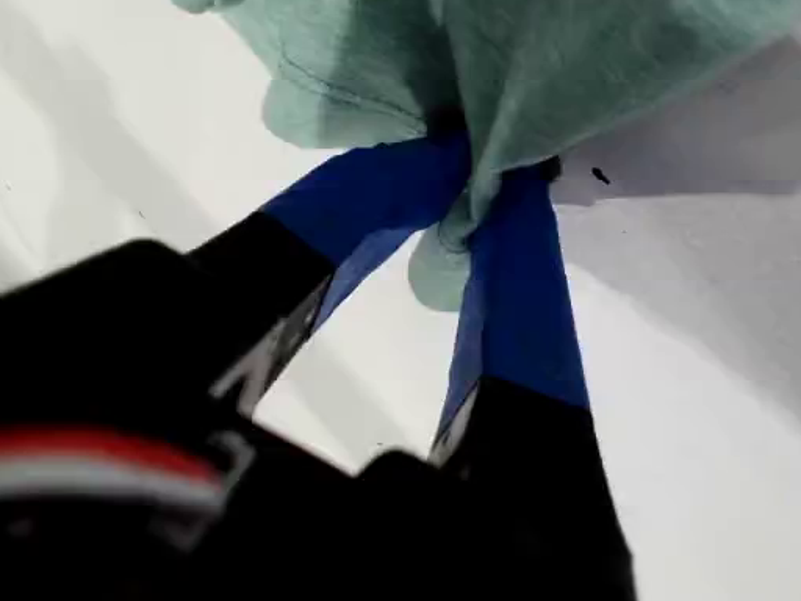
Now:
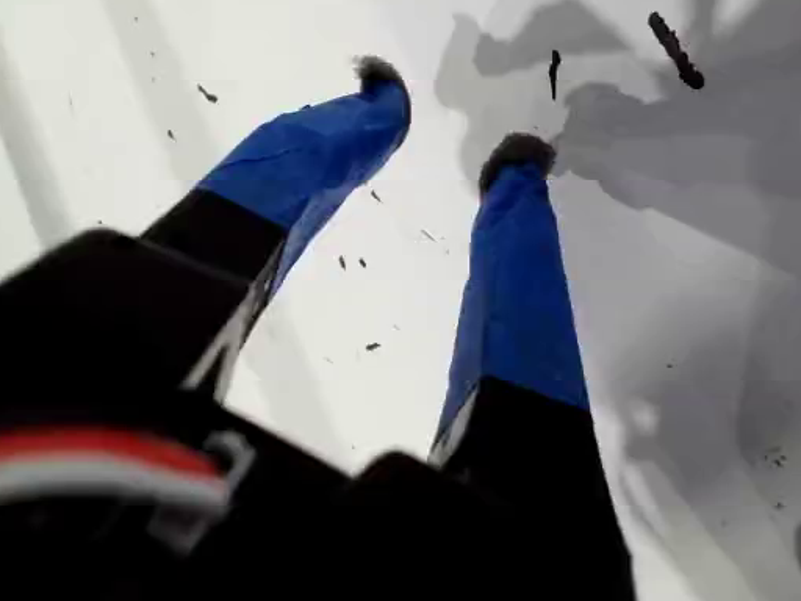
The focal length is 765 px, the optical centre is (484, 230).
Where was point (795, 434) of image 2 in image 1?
out of view
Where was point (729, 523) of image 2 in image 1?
out of view
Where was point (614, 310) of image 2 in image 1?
out of view
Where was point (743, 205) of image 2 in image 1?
out of view
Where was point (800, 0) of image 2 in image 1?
out of view
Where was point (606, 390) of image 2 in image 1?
out of view
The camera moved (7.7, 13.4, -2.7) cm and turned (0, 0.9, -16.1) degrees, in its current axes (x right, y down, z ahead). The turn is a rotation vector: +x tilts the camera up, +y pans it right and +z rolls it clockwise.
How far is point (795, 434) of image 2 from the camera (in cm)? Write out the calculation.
Same point in image 1: out of view, so can't triangulate
Estimated depth ~ 16.0 cm
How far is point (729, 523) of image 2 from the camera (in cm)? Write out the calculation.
Same point in image 1: out of view, so can't triangulate
Estimated depth ~ 17.8 cm
